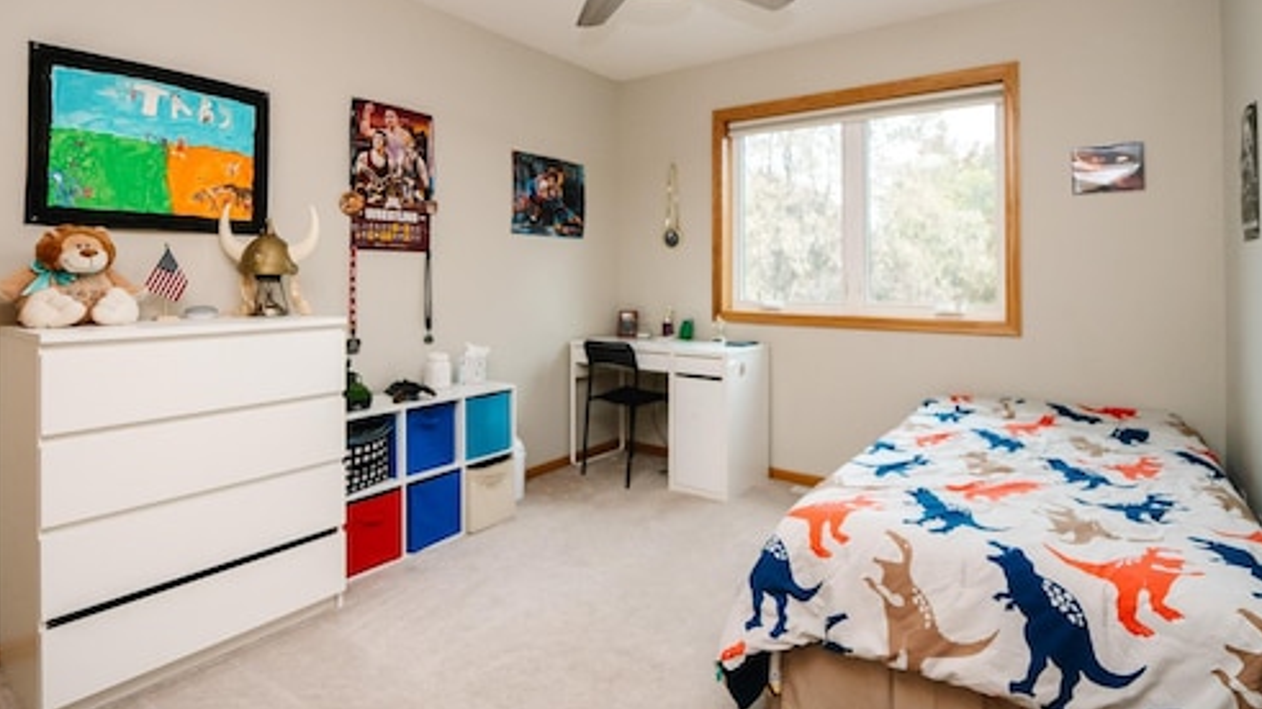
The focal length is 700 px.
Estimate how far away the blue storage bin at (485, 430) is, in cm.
337.1
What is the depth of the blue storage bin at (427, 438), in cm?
310.4
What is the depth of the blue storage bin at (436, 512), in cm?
310.7
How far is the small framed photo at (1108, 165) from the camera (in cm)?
319.7
